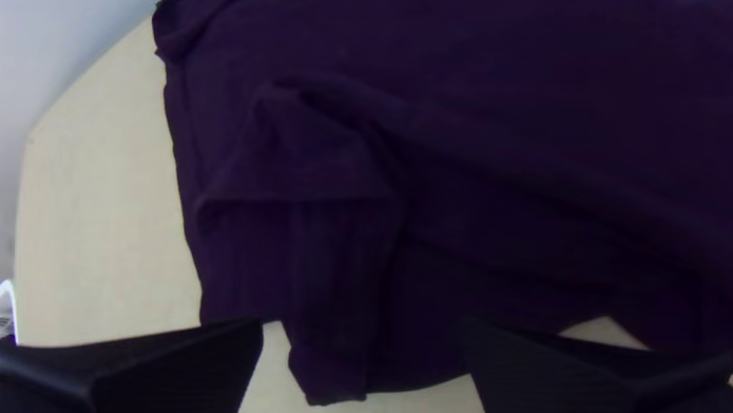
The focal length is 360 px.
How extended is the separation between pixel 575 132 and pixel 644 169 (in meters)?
0.042

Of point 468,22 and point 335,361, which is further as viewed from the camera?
point 468,22

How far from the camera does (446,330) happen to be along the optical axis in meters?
0.150

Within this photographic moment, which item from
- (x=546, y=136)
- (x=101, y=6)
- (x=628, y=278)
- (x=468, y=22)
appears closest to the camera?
(x=628, y=278)

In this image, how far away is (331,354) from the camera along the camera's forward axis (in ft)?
0.494

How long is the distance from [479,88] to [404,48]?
50mm

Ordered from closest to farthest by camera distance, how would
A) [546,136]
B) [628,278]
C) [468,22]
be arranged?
1. [628,278]
2. [546,136]
3. [468,22]

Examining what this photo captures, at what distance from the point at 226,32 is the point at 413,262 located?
0.681ft

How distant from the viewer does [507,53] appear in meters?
0.177

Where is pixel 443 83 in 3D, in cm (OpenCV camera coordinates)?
(4.0, -6.5, 18.2)

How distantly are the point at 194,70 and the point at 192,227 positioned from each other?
121 mm

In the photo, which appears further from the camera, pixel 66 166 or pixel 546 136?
pixel 66 166

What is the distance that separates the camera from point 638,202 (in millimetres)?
139

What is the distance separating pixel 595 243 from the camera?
5.52 inches

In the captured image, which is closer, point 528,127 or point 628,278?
point 628,278

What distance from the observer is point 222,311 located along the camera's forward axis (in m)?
0.180

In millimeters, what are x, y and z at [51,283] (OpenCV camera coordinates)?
(-309, 68, 250)

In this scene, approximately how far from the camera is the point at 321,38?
0.696 feet

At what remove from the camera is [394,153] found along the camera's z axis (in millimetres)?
163

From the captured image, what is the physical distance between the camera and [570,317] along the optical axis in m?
0.137

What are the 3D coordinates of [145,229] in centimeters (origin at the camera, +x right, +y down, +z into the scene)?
(-15.6, 1.4, 22.3)

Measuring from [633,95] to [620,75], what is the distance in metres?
0.014

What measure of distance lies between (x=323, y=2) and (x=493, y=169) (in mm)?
163
